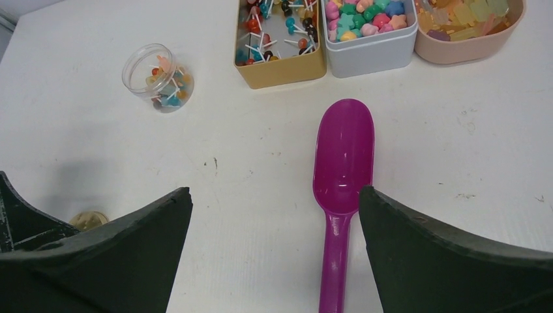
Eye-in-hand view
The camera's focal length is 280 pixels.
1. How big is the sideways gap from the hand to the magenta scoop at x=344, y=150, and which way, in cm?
7.1 cm right
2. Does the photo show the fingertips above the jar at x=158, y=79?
no
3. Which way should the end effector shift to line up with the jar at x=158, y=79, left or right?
left
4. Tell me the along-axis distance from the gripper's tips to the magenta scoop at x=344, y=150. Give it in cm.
about 11.2 cm
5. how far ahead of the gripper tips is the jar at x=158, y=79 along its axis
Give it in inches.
about 9.7 in
